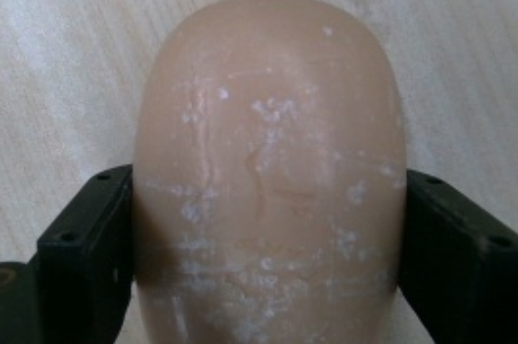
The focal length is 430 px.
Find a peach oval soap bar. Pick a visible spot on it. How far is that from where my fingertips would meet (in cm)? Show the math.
Where the fingertips would meet: at (253, 186), depth ≈ 11.2 cm
Peach oval soap bar: at (268, 206), depth ≈ 6.9 cm
Ahead = object depth - fingertip depth = 6.9 - 11.2 = -4.3 cm
Right of the fingertips ≈ -0.1 cm
Down from the fingertips ≈ 0.1 cm
Distance = √(ahead² + right² + down²) = √((-4.3)² + (-0.1)² + 0.1²) = 4.3 cm
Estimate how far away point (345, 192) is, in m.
0.070
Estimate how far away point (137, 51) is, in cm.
10.5
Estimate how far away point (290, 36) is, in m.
0.072
